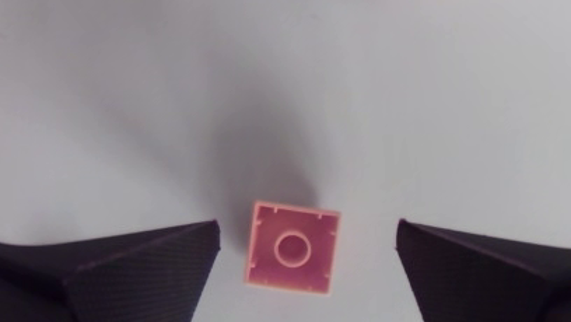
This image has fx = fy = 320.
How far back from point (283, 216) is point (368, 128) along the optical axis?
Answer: About 0.021 meters.
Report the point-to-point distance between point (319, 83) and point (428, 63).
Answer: About 0.056 meters.
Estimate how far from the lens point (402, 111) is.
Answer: About 0.138 meters.
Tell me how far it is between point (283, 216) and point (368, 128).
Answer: About 0.055 meters.
